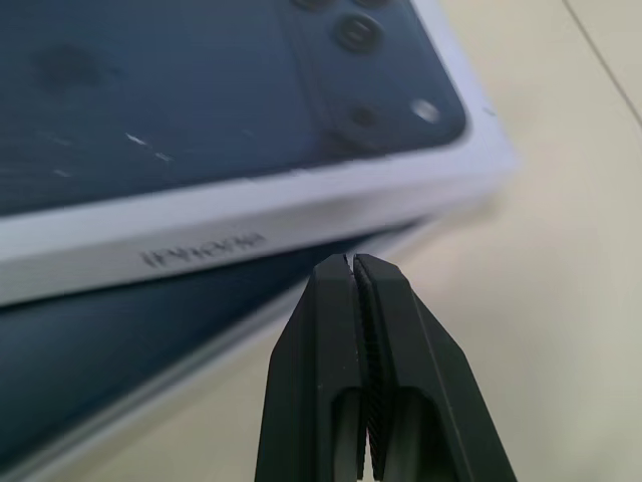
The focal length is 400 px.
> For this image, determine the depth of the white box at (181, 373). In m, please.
~0.106 metres
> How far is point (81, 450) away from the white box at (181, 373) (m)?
~0.031 metres
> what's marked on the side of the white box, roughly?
a line of blurry gray lettering
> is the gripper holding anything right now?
No, the fingers are closed together with nothing visible between them.
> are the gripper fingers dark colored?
yes, they're black
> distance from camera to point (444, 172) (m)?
~0.110 metres
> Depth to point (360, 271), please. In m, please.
~0.082 metres
